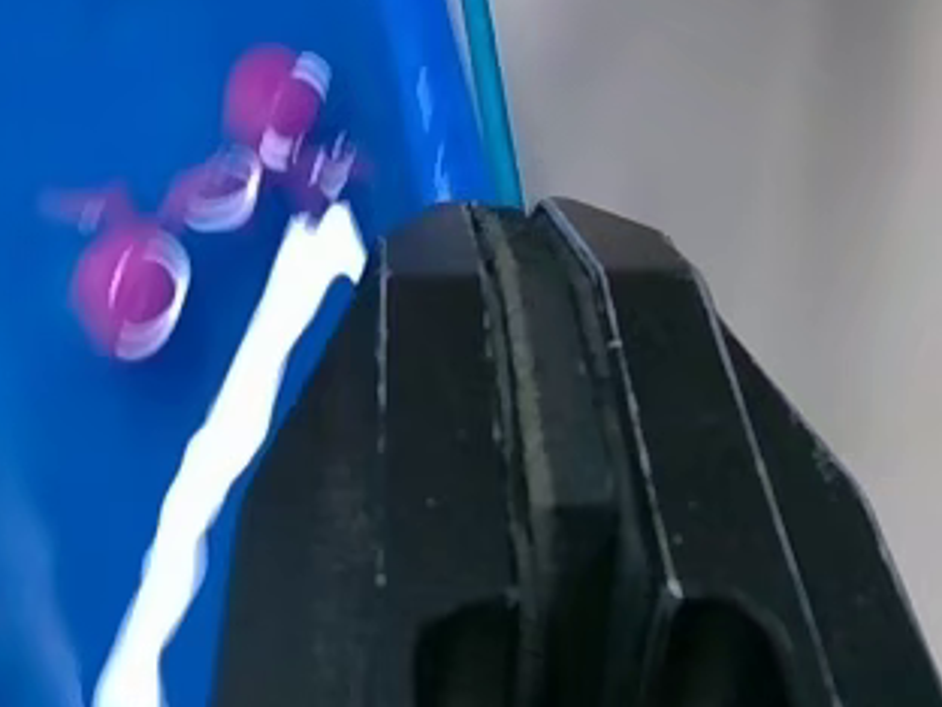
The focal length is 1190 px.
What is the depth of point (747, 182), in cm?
24.9
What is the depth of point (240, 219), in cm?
21.2
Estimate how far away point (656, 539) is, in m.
0.061
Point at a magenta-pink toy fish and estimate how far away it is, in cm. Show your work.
Pixel: (134, 270)
Endpoints: (74, 283), (185, 251)
Size in pixels = sqrt((185 - 74)^2 + (283 - 251)^2) = 116 px
Real size ≈ 2.0 cm
Distance = focal length * real size / size in pixels = 1190 * 2.0 / 116 = 20.5 cm
